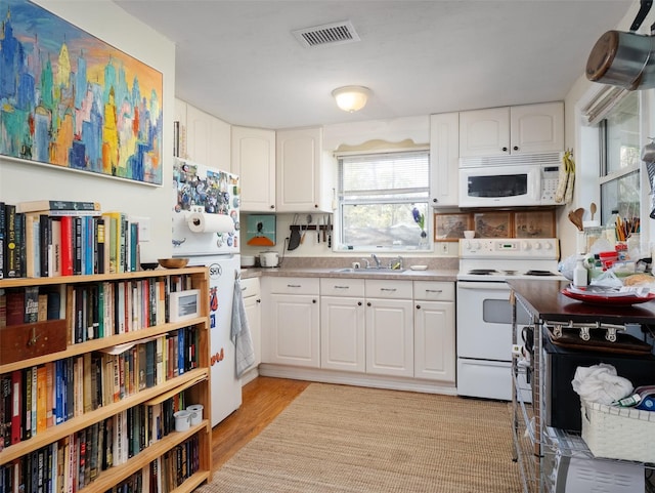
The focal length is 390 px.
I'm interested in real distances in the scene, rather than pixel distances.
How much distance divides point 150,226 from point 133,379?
0.77m

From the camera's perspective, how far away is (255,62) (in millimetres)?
2385

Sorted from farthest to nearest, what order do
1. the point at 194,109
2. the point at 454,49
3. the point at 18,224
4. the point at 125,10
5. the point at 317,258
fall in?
1. the point at 317,258
2. the point at 194,109
3. the point at 454,49
4. the point at 125,10
5. the point at 18,224

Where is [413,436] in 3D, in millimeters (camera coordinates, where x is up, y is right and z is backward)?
(-1138, 520, -2375)

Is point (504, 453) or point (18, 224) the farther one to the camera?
point (504, 453)

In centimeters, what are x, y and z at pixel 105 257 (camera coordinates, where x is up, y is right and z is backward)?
(-4, -84, -150)

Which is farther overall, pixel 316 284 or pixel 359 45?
pixel 316 284

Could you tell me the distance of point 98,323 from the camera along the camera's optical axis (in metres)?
1.50

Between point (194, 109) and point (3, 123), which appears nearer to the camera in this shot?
point (3, 123)

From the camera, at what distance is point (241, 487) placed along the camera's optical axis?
6.22 feet

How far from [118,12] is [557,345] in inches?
90.5

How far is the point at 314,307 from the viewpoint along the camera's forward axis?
3.31 metres

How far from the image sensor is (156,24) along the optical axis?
1979 millimetres

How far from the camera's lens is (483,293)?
287cm

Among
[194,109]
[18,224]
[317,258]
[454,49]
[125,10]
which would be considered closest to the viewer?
[18,224]

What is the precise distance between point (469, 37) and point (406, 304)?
184cm

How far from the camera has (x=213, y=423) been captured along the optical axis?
248 cm

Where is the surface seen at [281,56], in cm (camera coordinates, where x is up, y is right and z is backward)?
(111, -27, -232)

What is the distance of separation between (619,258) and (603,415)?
979 mm

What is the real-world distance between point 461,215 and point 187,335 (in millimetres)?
2591

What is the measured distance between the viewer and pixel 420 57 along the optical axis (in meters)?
2.35

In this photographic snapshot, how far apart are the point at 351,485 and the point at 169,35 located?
2.46 metres

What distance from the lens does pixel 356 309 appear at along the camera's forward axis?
321 centimetres
